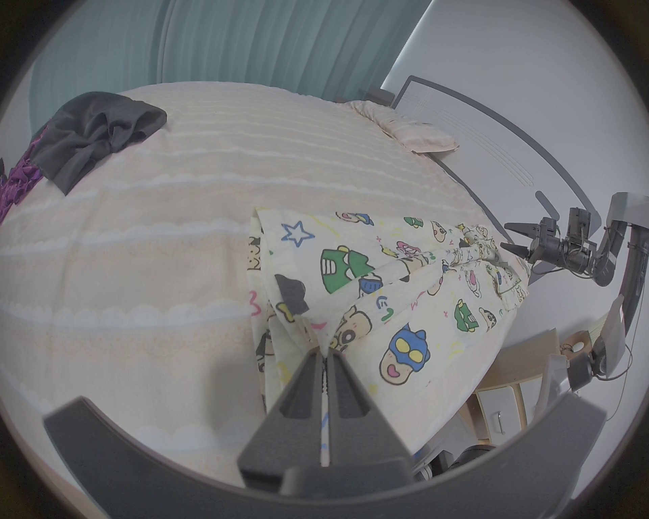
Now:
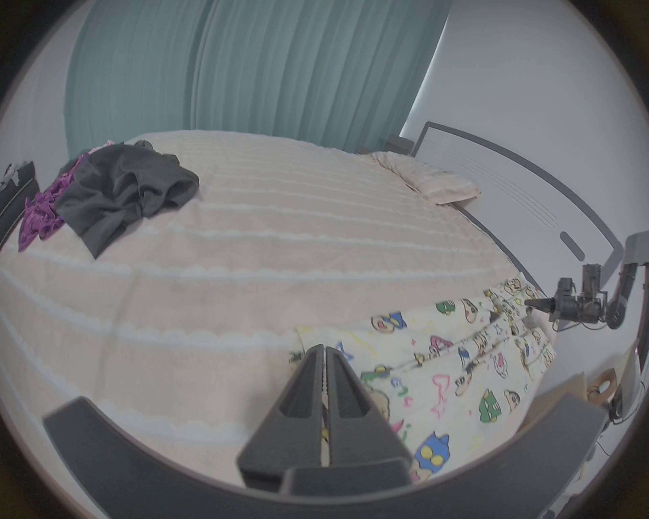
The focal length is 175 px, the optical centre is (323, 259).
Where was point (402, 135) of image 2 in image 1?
[383, 87]
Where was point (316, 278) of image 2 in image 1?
[281, 182]
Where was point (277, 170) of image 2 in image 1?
[247, 107]
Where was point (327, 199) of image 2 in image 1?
[297, 129]
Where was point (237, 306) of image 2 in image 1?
[199, 201]
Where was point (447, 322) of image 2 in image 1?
[415, 233]
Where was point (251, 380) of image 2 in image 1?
[208, 261]
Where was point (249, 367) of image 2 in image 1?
[206, 249]
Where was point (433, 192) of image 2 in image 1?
[410, 140]
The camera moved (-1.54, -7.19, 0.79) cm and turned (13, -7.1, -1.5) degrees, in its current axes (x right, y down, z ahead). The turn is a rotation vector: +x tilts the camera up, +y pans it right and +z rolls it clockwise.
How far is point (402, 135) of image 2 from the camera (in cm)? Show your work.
Same point in image 1: (383, 87)
Lens distortion: too large to triangulate
Depth ≈ 132.1 cm
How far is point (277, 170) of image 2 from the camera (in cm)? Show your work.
Same point in image 1: (247, 107)
Lens distortion: too large to triangulate
Depth ≈ 46.7 cm
